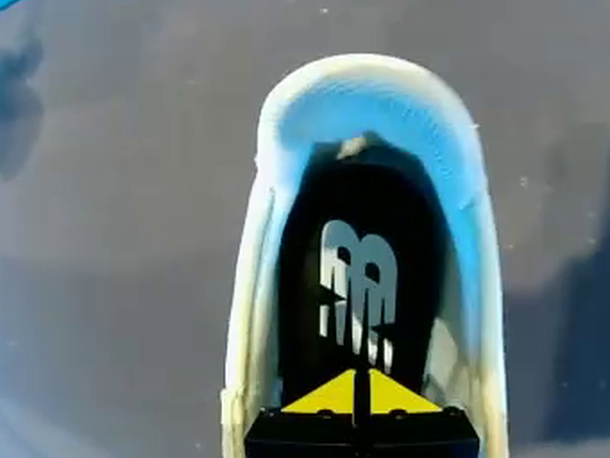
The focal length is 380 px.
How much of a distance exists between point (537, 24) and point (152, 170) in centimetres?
23.8

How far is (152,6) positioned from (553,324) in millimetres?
312

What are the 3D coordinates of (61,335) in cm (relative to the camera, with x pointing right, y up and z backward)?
(-16.6, -6.9, -20.7)

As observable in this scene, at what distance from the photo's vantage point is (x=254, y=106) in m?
0.19

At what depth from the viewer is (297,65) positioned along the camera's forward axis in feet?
0.62

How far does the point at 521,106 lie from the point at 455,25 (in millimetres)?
58

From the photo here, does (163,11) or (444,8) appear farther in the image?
(163,11)

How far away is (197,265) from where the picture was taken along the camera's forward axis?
19.1 cm

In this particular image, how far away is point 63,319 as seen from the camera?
0.681 feet

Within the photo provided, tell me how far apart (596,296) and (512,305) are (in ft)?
0.17

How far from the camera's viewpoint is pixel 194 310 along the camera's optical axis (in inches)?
7.47

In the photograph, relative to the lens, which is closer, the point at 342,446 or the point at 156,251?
the point at 342,446

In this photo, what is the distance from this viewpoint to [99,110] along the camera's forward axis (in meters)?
0.21

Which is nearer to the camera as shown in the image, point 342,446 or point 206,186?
point 342,446

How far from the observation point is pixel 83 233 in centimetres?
20.7

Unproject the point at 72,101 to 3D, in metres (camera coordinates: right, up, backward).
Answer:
(-0.166, 0.088, -0.217)

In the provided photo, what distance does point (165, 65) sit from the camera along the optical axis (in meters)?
0.20

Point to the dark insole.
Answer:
(358, 278)
